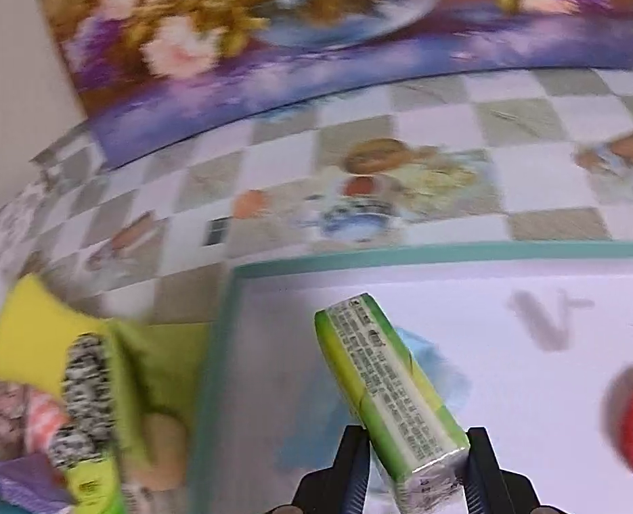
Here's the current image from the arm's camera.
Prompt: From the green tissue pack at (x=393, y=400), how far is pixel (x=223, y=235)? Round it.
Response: About 24 centimetres.

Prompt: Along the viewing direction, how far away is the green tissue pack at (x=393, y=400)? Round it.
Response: About 10 centimetres.

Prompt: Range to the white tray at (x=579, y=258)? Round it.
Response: About 19 centimetres.

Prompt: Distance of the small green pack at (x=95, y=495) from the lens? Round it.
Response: About 21 centimetres.

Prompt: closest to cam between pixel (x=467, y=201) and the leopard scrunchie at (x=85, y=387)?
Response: The leopard scrunchie at (x=85, y=387).

